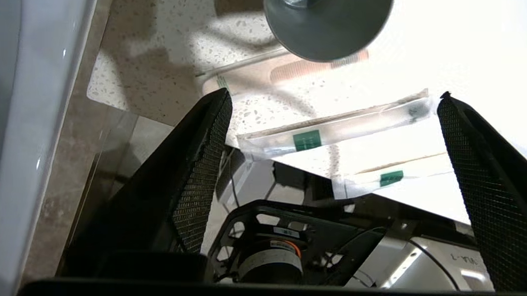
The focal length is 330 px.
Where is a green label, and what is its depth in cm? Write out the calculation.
Location: (308, 140)
Opposite edges: (294, 143), (320, 137)
Apparent size = √((320 - 294)² + (143 - 137)²) = 27 px
Real size ≈ 2.8 cm
Depth = focal length · real size / apparent size = 330 · 2.8 / 27 = 34.2 cm
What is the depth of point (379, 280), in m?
0.573
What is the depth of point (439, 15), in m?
0.327
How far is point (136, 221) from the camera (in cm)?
7.0
